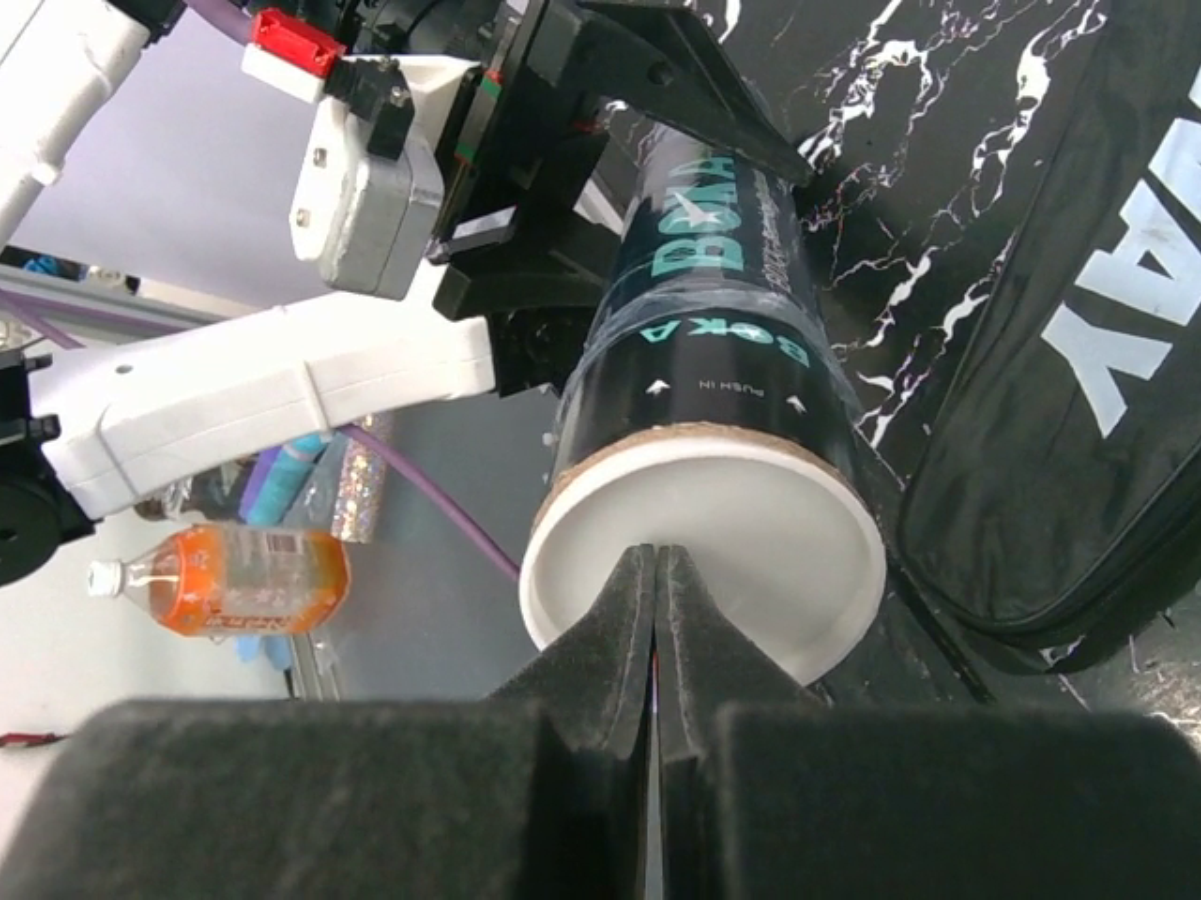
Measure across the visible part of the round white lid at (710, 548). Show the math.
True span ≈ 6.2 cm
Edge pixels: (537, 525), (885, 572)
Apparent span = √((885 - 537)² + (572 - 525)²) = 351 px
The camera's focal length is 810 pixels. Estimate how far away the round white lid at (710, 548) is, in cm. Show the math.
Distance from the camera = focal length × true span / apparent span = 810 × 6.2 / 351 = 14.3 cm
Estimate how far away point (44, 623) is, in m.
2.09
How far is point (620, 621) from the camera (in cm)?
10.3
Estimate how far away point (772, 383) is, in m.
0.15
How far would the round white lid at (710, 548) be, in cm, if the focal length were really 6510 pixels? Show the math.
Distance from the camera = focal length × true span / apparent span = 6510 × 6.2 / 351 = 115.0 cm
